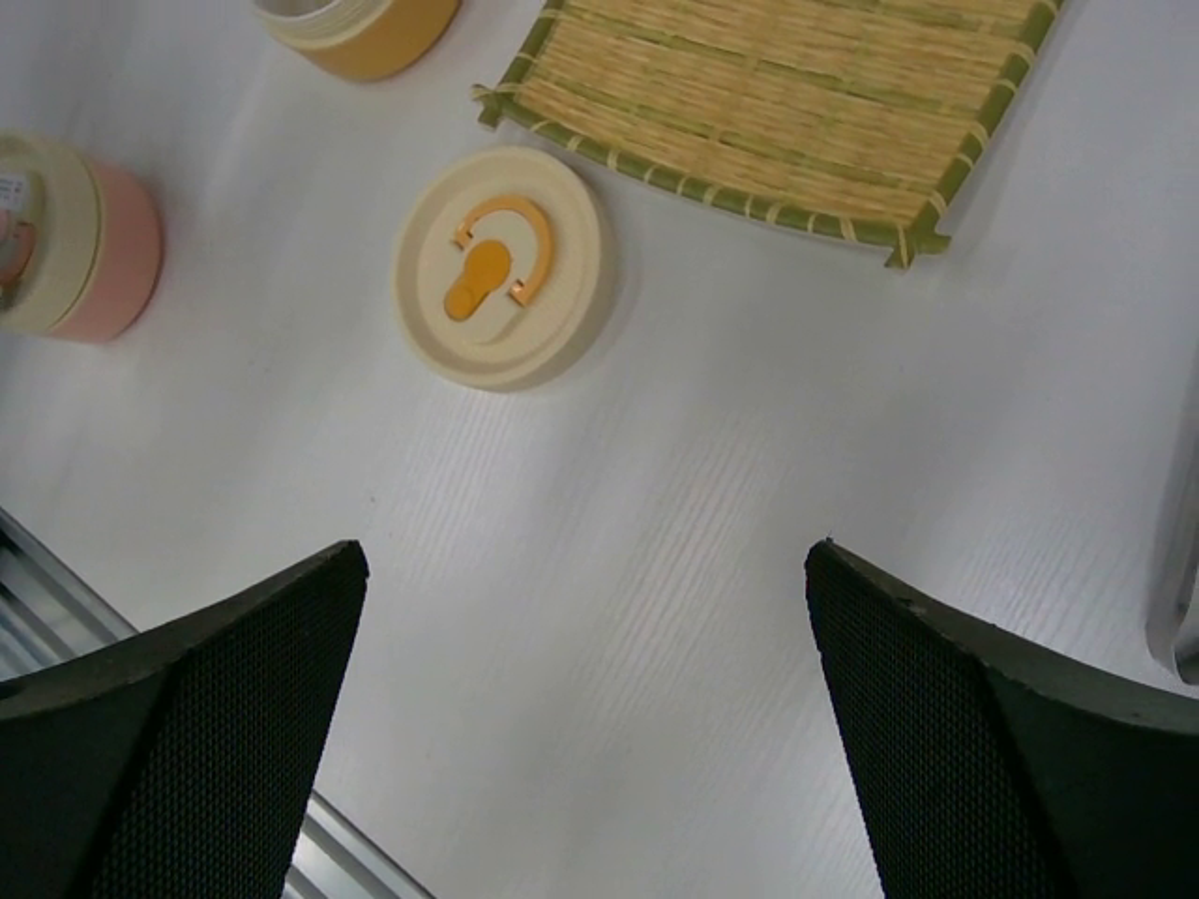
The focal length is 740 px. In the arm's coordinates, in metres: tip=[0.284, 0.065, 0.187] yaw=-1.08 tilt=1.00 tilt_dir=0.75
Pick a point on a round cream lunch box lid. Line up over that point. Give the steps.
Round cream lunch box lid: at (51, 285)
Going straight down, the gripper lands at: (737, 535)
Error right in the picture ≈ -0.369 m
Error up in the picture ≈ 0.133 m
Picture right, in the arm's axes = (cos(yaw), sin(yaw)) = (cos(-1.08), sin(-1.08)) = (0.471, -0.882)
Picture up, in the arm's axes = (-sin(yaw), cos(yaw)) = (0.882, 0.471)
Move = error right × picture right + error up × picture up = -0.369 × (0.471, -0.882) + 0.133 × (0.882, 0.471) = (-0.056, 0.388) m
Goal = tip + move = (0.284, 0.065) + (-0.056, 0.388) = (0.228, 0.453) m
Length of the move = √((-0.056)² + 0.388²) = 0.392 m
Lined up before the move (within 0.02 m)? 0.392 ≥ 0.02, so no
